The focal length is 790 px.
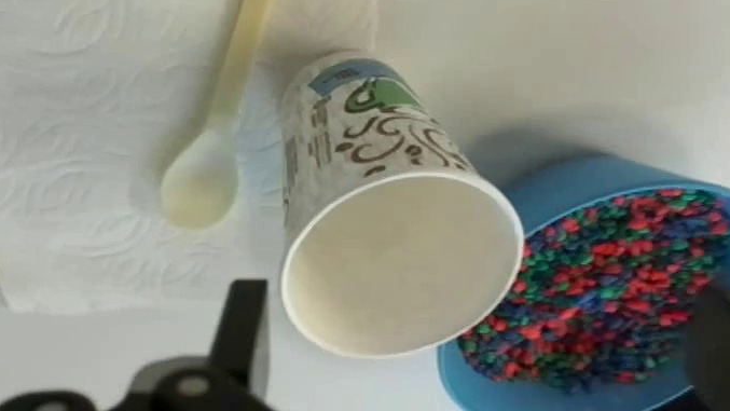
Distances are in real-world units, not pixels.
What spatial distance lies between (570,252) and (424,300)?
149 millimetres

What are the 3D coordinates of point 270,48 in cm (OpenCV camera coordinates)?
(-4.1, -6.7, 33.7)

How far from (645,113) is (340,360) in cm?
22.0

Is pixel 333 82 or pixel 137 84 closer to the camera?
pixel 333 82

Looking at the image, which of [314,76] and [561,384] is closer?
[314,76]

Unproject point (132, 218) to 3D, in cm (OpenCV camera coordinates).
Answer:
(-11.2, 0.6, 37.6)

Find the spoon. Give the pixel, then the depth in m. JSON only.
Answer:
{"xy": [234, 72], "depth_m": 0.336}

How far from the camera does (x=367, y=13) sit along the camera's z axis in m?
0.337

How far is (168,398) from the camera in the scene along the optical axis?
110 millimetres

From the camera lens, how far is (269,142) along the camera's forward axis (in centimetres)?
36.6

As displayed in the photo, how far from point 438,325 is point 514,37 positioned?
0.147m

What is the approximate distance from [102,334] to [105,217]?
0.273ft

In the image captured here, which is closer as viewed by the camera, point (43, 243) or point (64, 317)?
point (43, 243)

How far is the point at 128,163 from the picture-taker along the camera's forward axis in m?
0.357

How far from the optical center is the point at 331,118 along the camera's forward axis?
11.21 inches

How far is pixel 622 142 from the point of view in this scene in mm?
412

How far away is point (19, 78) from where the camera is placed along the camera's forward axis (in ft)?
1.051

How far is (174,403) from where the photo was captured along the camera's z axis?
10.9 centimetres
